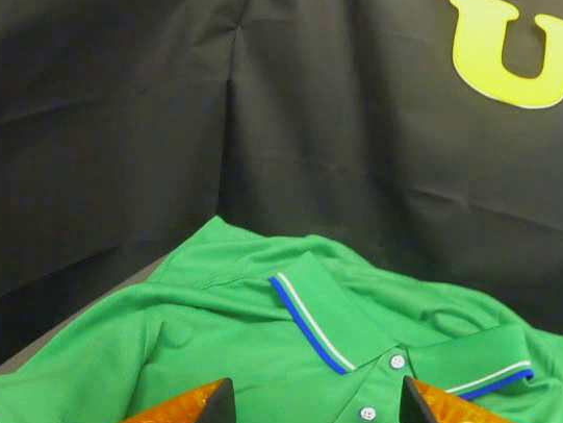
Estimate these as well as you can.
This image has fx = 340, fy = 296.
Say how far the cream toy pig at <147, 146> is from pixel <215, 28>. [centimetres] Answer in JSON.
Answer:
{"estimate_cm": null}
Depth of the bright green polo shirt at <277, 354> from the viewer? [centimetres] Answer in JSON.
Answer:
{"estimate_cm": 19}
